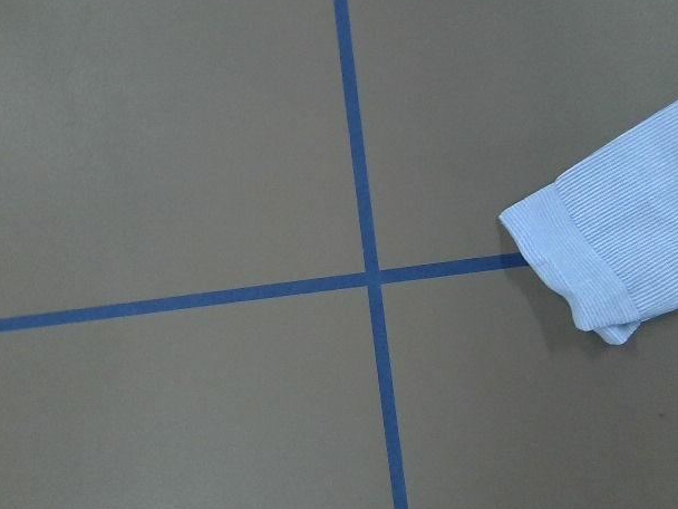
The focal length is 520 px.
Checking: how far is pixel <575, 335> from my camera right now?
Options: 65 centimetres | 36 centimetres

36 centimetres

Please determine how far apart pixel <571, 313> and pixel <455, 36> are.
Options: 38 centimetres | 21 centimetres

21 centimetres

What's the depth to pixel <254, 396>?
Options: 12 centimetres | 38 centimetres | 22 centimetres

38 centimetres

